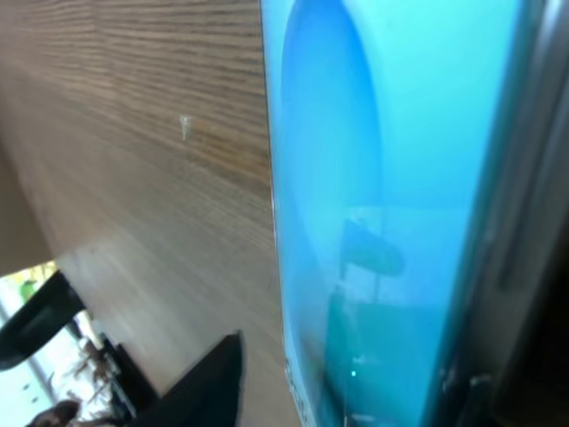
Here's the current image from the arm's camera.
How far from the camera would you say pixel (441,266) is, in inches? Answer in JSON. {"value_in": 2.4}
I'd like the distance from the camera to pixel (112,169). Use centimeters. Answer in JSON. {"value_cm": 23.3}
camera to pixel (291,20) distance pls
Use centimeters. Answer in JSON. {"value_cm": 6.9}
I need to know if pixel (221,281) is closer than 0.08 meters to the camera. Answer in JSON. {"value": false}
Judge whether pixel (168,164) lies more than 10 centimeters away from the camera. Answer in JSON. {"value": true}
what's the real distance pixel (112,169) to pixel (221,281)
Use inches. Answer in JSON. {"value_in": 4.4}
